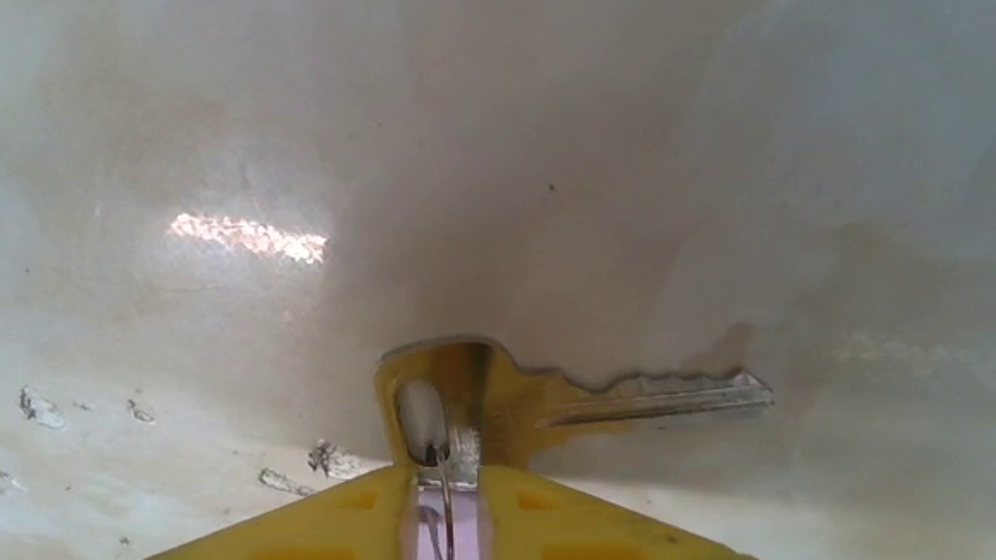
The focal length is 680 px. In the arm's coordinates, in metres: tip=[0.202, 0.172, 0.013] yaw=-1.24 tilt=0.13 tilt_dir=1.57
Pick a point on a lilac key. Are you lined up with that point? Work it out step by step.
Lilac key: pixel (634, 398)
Spot straight below the gripper: (454, 468)
Error right in the picture ≈ 0.024 m
Error up in the picture ≈ 0.013 m
Picture right, in the arm's axes = (cos(yaw), sin(yaw)) = (cos(-1.24), sin(-1.24)) = (0.325, -0.946)
Picture up, in the arm's axes = (-sin(yaw), cos(yaw)) = (0.946, 0.325)
Move = error right × picture right + error up × picture up = 0.024 × (0.325, -0.946) + 0.013 × (0.946, 0.325) = (0.020, -0.018) m
New position = tip + move = (0.202, 0.172) + (0.020, -0.018) = (0.222, 0.154) m
Length of the move = √(0.020² + (-0.018)²) = 0.027 m
Lined up (within 0.02 m)? 0.027 ≥ 0.02, so no
